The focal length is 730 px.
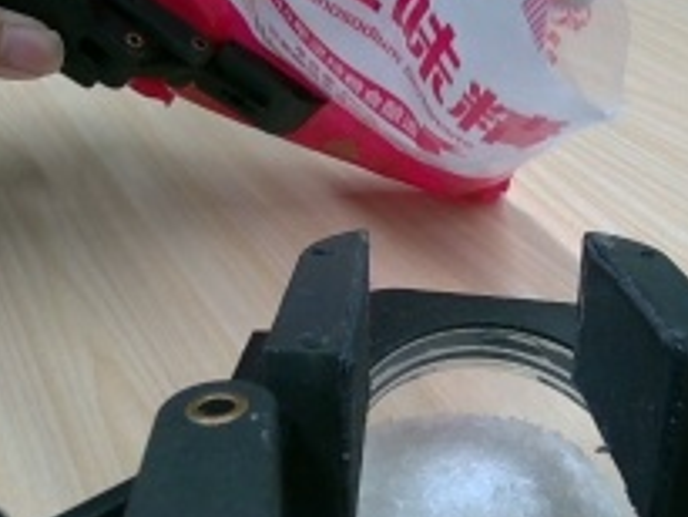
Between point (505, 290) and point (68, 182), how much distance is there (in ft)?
0.612

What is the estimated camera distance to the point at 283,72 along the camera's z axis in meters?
0.241

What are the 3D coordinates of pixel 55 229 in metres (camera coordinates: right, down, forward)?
(-0.111, -0.011, 0.295)

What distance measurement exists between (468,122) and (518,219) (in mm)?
101

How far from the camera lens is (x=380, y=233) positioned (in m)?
0.292

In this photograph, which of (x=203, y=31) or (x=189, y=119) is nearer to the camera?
(x=203, y=31)

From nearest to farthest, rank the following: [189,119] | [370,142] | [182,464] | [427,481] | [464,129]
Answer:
[182,464] < [427,481] < [464,129] < [370,142] < [189,119]

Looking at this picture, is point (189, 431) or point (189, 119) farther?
point (189, 119)

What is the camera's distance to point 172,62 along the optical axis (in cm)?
23.2

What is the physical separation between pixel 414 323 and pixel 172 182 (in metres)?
0.194

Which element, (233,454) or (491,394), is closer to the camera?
(233,454)

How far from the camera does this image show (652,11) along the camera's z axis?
0.443m

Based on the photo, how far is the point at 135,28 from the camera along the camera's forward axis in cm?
22.2

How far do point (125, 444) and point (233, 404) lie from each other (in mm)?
168

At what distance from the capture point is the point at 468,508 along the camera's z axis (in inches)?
5.70

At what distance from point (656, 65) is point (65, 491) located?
1.167ft

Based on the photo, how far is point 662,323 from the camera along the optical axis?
7.7 cm

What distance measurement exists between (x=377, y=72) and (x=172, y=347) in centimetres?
11.6

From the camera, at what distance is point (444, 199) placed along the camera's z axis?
0.306 m

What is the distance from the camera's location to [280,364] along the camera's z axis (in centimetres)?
7.5

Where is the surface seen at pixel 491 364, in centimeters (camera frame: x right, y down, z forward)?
(3.2, 2.3, 15.4)

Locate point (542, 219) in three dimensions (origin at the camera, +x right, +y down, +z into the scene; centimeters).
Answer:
(8.2, -1.6, 29.6)

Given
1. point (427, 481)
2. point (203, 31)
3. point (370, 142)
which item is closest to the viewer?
point (427, 481)
